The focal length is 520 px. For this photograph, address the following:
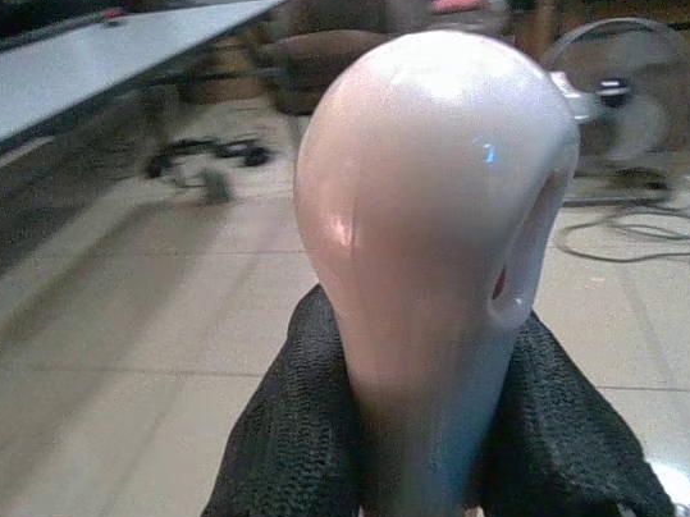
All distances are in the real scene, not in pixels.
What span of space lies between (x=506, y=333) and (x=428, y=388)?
11 millimetres

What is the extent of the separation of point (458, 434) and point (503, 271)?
0.82 inches

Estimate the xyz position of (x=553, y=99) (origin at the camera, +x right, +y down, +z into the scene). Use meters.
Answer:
(0.026, -0.020, 0.064)

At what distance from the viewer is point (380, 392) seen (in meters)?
0.062

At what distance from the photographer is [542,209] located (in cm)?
6.2

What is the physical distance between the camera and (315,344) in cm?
7.2

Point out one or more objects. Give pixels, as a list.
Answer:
- dustpan handle [430,242]

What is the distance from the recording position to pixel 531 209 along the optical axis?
0.198 feet

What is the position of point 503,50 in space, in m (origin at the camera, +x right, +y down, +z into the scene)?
(0.021, -0.027, 0.067)

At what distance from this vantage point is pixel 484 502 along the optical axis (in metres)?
0.079

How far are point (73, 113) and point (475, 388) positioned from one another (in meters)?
0.888

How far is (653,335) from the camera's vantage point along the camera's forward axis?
102.2cm

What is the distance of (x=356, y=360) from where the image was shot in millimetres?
62

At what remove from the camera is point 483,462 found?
2.77 inches
